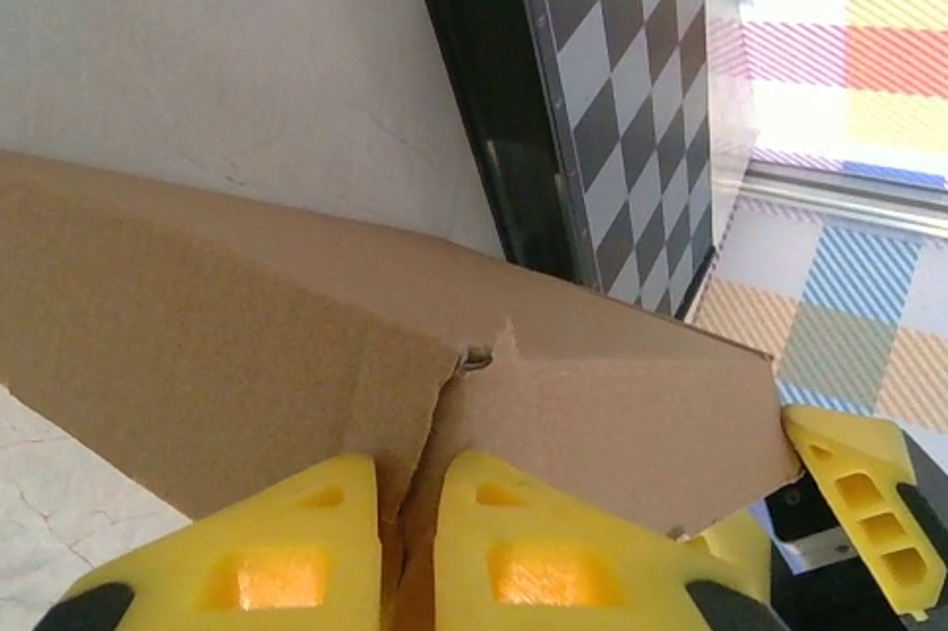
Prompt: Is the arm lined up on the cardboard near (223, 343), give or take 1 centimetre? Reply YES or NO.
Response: NO

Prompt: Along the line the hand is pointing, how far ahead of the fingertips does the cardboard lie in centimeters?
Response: 2.8 centimetres

